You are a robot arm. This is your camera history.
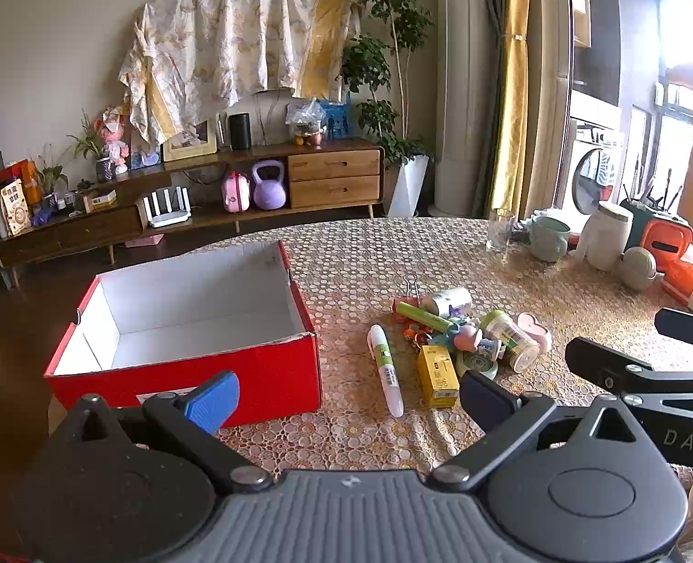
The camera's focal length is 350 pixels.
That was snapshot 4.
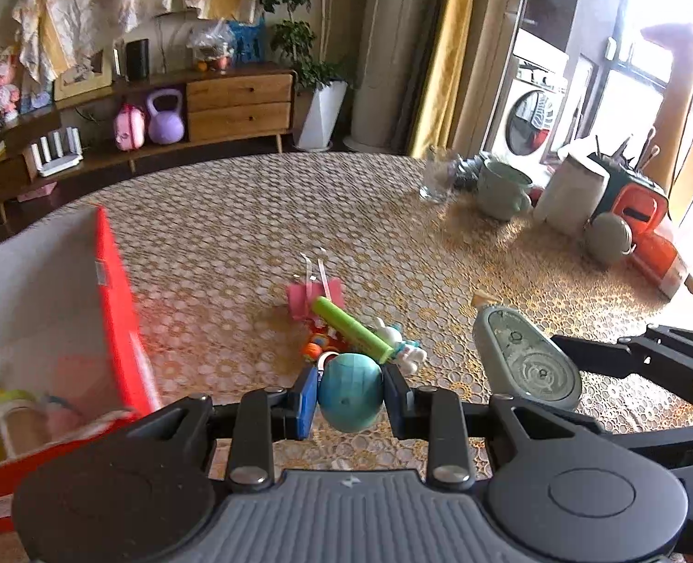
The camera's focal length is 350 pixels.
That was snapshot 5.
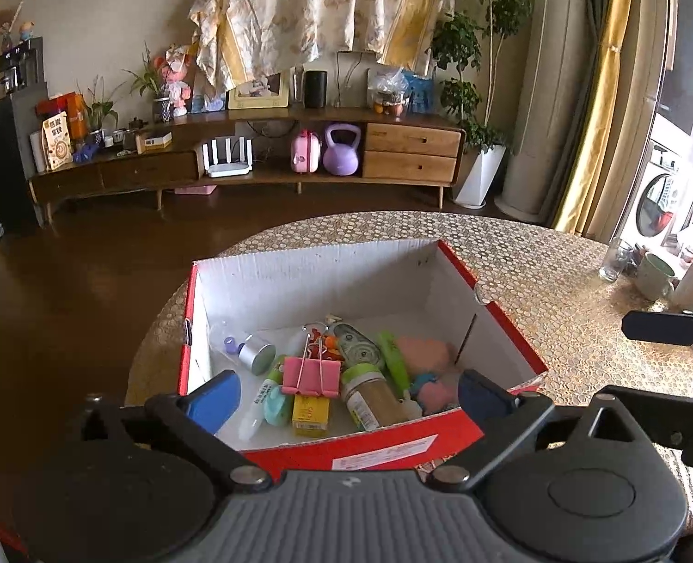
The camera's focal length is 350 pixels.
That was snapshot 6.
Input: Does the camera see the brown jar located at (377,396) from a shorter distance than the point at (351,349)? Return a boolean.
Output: true
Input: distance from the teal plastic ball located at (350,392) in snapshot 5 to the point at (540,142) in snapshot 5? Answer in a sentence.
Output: I'd say 248 cm.
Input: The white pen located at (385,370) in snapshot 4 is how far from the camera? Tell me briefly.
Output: Approximately 38 cm.
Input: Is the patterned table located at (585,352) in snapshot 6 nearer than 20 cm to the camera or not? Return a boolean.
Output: false
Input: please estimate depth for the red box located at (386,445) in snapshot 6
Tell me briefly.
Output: About 22 cm.
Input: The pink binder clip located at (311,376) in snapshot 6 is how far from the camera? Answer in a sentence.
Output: Its depth is about 30 cm.
